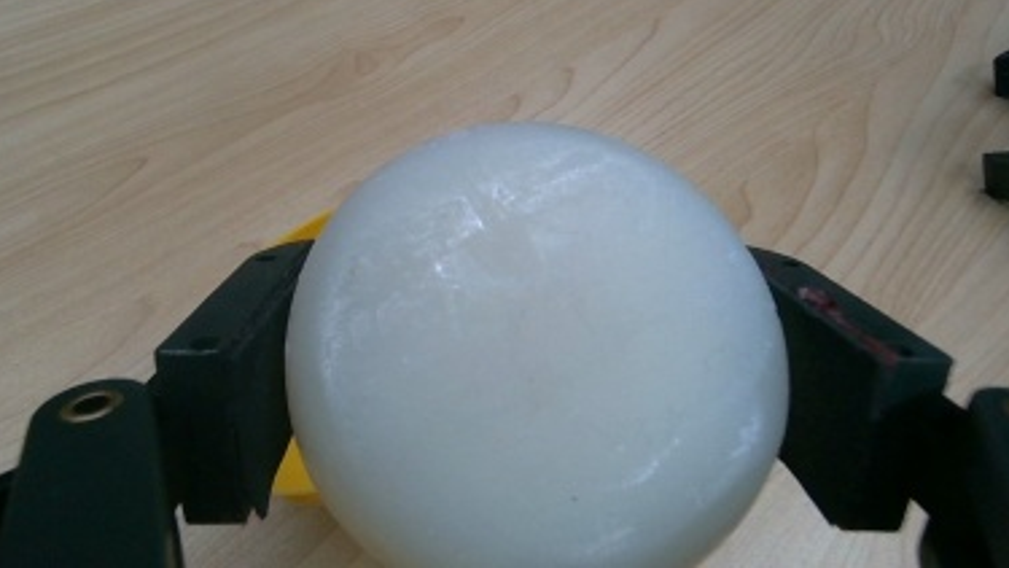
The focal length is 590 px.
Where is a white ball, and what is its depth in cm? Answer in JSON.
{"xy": [536, 378], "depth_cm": 6.7}
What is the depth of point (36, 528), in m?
0.05
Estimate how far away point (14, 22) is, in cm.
27.3
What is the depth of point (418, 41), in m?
0.28
